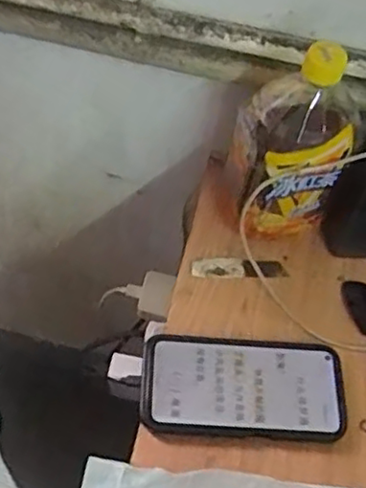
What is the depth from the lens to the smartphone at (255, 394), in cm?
54.8
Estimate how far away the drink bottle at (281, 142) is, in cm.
57.0
